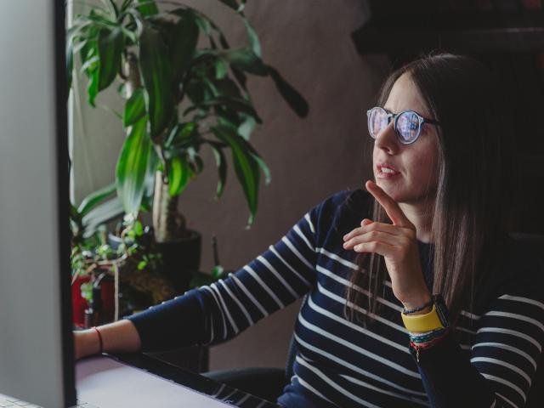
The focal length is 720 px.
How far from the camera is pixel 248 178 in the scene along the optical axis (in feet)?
6.81

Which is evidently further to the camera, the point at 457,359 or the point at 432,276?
the point at 432,276

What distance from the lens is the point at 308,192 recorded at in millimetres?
2721

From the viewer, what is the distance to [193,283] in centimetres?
206

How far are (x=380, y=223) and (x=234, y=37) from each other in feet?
5.31

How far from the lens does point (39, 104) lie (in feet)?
1.95

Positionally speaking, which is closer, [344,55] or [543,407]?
[543,407]

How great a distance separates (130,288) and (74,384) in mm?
1397

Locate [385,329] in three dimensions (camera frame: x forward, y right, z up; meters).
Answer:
(1.29, 0.20, -0.22)

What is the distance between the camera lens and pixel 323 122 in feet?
8.73

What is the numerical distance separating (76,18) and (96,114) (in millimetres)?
443

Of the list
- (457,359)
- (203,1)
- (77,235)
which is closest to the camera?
(457,359)

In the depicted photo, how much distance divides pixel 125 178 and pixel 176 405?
42.9 inches

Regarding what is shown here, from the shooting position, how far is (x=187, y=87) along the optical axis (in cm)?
208

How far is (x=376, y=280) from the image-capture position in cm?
132

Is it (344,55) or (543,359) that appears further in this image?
(344,55)

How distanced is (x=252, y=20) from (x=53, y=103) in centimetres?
206

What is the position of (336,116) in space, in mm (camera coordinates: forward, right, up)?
(2645, 236, 321)

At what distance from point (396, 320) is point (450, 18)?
122 cm

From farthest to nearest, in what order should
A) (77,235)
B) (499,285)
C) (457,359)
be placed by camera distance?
(77,235), (499,285), (457,359)

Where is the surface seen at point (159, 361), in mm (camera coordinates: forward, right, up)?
(1108, -174, -243)

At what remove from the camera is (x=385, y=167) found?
125cm

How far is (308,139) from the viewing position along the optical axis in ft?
8.79
